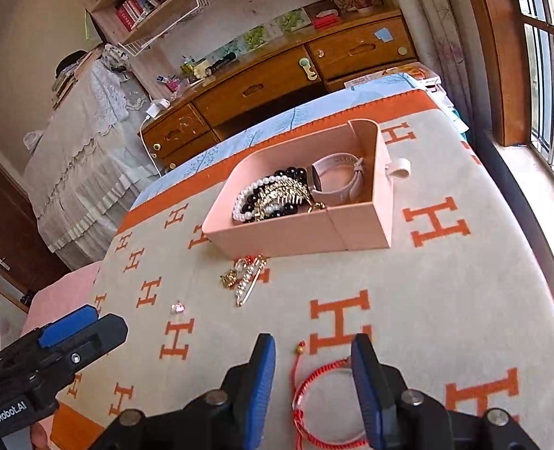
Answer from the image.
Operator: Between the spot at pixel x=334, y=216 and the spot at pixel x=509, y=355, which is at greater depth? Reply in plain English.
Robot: I'd go with the spot at pixel x=334, y=216.
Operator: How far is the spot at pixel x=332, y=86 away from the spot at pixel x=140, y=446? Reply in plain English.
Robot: I get 108.1cm.
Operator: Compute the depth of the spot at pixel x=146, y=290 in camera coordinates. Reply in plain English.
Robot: It's roughly 37.1cm from the lens.
